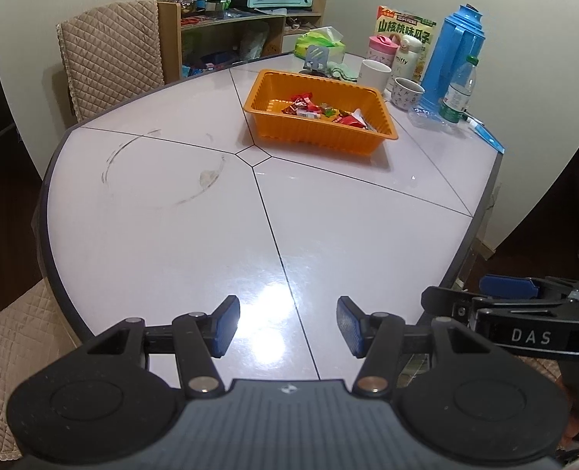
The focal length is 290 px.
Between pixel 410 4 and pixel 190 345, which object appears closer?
pixel 190 345

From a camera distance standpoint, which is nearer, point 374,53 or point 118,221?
point 118,221

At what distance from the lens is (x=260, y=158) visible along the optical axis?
18.81 inches

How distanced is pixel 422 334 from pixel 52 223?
0.494 meters

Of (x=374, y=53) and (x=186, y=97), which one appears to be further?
(x=374, y=53)

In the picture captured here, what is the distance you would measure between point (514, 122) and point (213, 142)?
4.197ft

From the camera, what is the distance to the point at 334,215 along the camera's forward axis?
424mm

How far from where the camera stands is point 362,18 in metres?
1.181

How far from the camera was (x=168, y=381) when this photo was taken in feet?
0.847

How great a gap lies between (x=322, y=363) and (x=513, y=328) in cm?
22.8

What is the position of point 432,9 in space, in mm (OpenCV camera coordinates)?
(678, -1062, 921)

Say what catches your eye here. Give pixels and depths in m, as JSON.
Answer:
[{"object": "seed bag", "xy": [406, 25], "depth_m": 0.679}, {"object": "orange plastic tray", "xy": [315, 138], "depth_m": 0.498}, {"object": "quilted chair", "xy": [110, 60], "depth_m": 0.835}, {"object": "blue thermos", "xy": [455, 52], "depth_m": 0.536}]

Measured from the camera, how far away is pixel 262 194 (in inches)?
16.85

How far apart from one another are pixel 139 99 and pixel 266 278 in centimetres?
54.8

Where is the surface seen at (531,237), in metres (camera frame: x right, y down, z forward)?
(1.324, 0.020, 1.163)

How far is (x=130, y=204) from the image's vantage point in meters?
0.385

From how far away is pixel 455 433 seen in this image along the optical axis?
0.039 metres

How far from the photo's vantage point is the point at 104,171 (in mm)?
418
